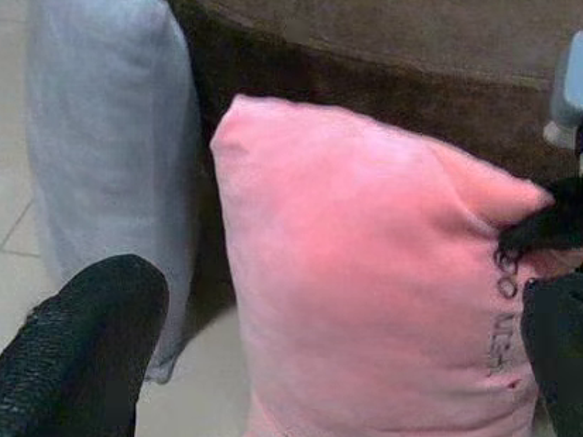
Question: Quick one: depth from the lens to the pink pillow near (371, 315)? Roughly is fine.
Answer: approx. 0.38 m

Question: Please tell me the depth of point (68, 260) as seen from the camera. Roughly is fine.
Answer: approx. 0.56 m

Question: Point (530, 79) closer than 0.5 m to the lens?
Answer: yes

